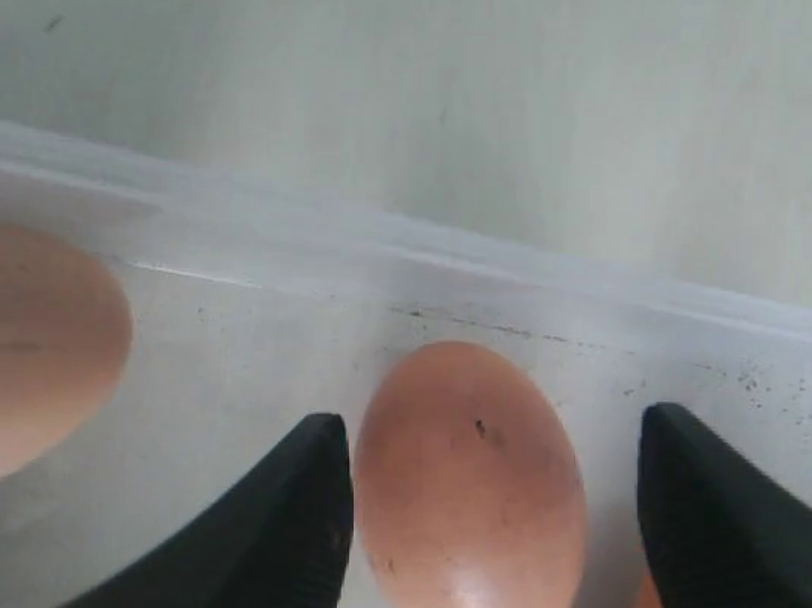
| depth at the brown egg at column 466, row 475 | 12 cm |
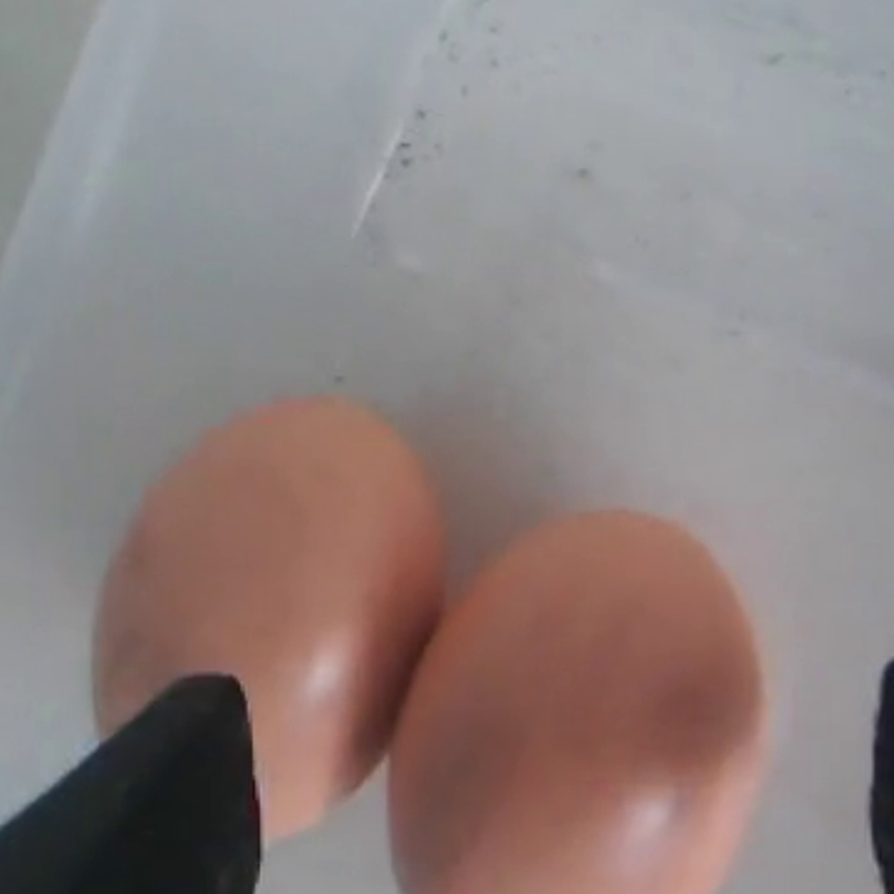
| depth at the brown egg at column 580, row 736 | 13 cm |
